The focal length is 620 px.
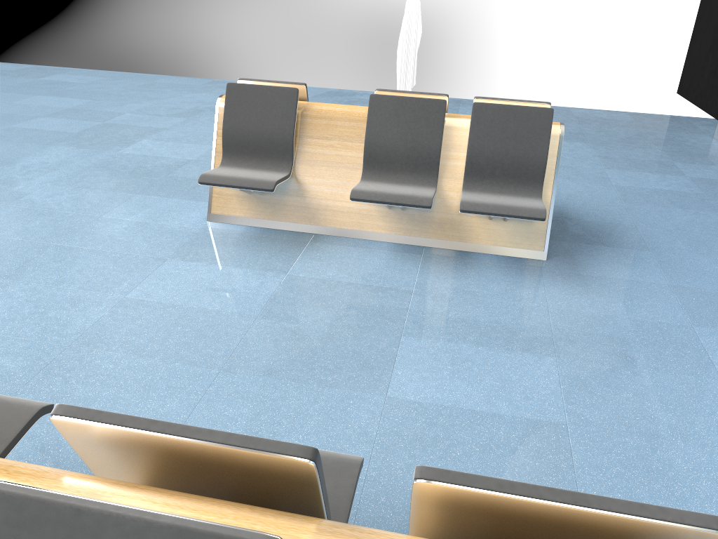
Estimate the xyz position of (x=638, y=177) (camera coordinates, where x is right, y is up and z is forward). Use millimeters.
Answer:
(2544, 833, 5661)

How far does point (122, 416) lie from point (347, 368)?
174 cm

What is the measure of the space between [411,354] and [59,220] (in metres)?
2.71

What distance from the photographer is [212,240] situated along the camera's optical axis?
400cm

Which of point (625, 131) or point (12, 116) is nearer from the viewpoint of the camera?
point (12, 116)

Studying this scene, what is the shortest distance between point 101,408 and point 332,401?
920mm

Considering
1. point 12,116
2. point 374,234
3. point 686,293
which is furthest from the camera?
point 12,116

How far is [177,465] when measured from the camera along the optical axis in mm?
1150

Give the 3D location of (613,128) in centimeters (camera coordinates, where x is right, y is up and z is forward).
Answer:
(307, 170, 750)

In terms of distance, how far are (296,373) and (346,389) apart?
0.81 ft

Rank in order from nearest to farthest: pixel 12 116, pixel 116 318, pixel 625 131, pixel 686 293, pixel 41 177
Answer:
1. pixel 116 318
2. pixel 686 293
3. pixel 41 177
4. pixel 12 116
5. pixel 625 131

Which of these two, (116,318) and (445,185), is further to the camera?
(445,185)

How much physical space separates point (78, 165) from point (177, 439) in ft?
15.9

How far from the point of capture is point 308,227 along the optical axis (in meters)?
4.17

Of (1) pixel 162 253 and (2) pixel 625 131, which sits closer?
(1) pixel 162 253

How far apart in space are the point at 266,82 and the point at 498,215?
6.08ft

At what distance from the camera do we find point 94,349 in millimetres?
2837

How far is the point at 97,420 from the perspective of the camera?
1.09 m

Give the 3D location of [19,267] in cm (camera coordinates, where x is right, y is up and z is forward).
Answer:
(-193, 1, 354)

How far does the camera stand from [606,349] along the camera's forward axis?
9.93 ft

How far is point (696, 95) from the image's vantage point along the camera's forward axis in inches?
358

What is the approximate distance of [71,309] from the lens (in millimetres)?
3152

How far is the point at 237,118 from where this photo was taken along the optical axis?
411 centimetres
